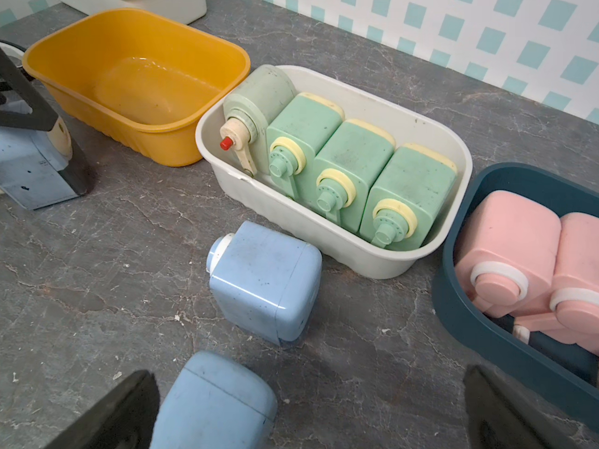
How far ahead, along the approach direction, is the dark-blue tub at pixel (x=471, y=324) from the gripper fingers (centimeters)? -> ~10.2 cm
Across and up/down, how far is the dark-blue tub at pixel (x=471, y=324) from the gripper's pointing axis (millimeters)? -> Right by 113 mm, then down by 72 mm
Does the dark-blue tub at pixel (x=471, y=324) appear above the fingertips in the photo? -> Yes
